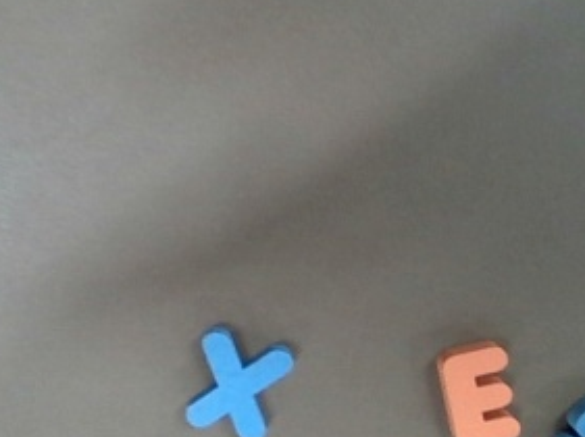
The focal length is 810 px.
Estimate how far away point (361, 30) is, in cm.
25.1
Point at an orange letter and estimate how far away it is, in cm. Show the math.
Position in the image: (479, 396)
Edges: (446, 402), (511, 388)
Size in the image = sqrt((511 - 446)**2 + (402 - 388)**2) = 66 px
Physical size ~ 2.1 cm
Distance from the camera = focal length * physical size / size in the image = 810 * 2.1 / 66 = 25.8 cm
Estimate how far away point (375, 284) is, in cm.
25.9
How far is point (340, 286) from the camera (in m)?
0.259
